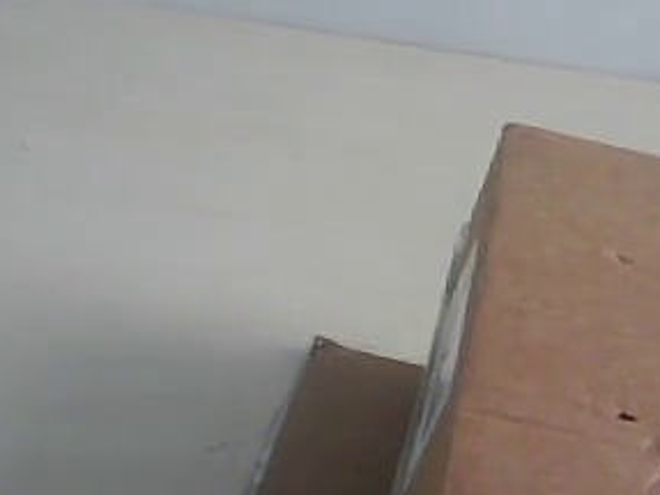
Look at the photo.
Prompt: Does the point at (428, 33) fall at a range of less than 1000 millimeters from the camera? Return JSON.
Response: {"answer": true}

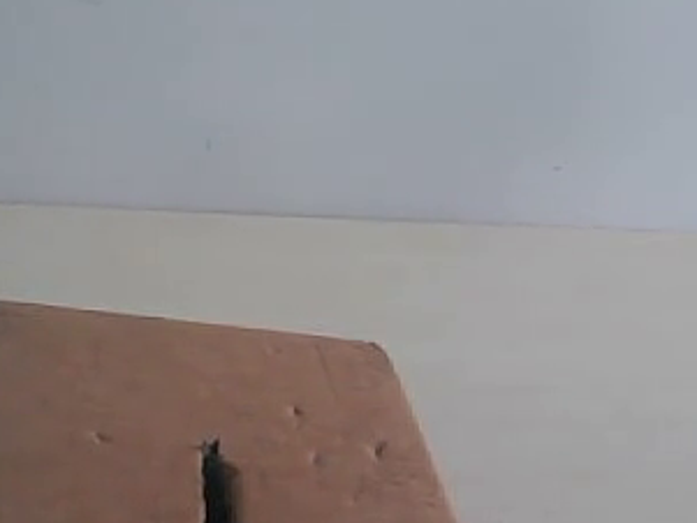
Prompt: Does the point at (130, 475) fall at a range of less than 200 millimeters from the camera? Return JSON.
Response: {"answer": false}

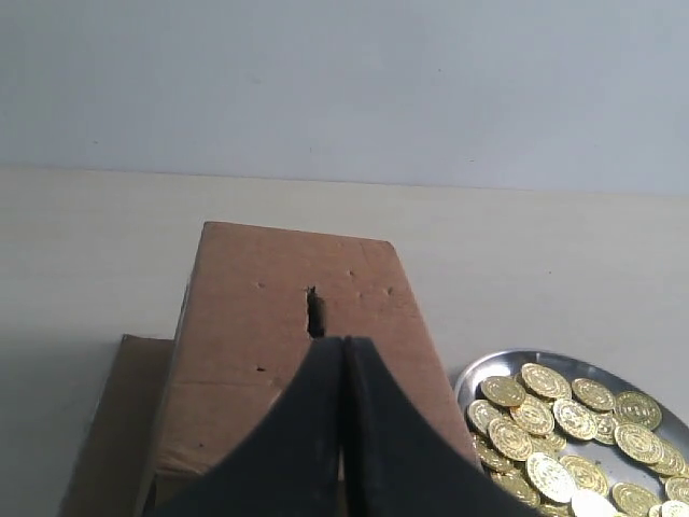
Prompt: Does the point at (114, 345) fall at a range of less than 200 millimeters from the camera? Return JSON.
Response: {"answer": false}

